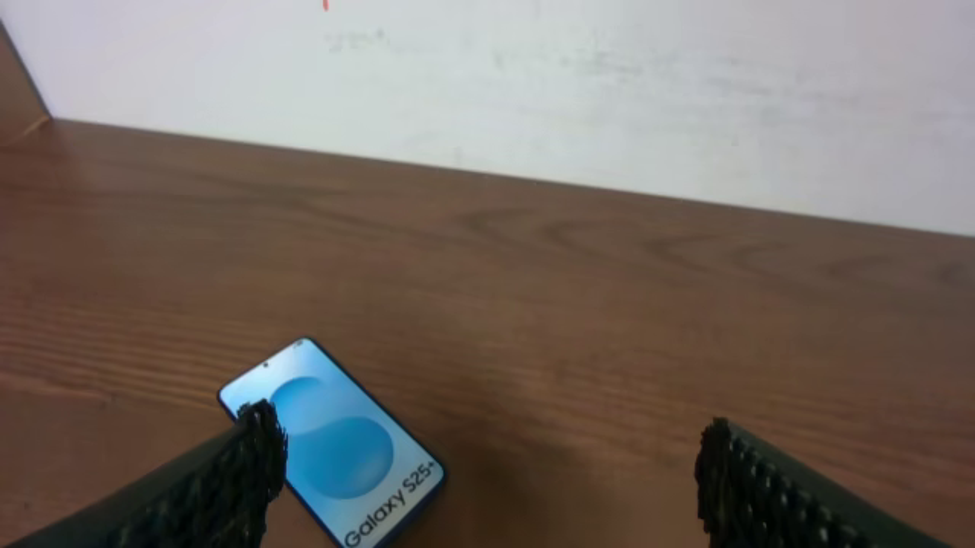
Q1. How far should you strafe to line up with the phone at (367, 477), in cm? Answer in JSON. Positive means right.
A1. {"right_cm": -7.6}

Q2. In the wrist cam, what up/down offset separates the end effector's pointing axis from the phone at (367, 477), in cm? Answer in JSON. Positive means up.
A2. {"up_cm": -17.5}

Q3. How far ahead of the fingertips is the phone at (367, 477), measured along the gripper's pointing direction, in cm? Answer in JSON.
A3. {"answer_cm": 14.8}

